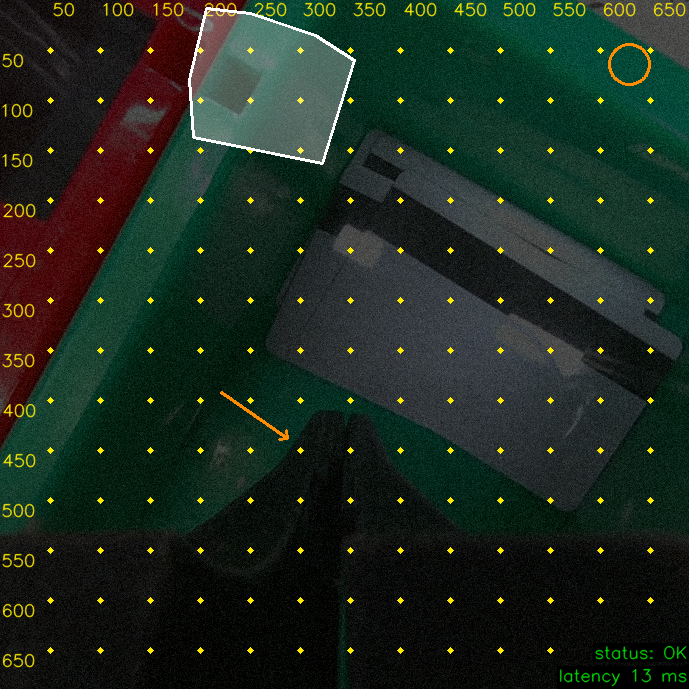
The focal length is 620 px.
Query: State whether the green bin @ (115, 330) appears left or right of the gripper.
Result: It's left for the green bin @ (115, 330).
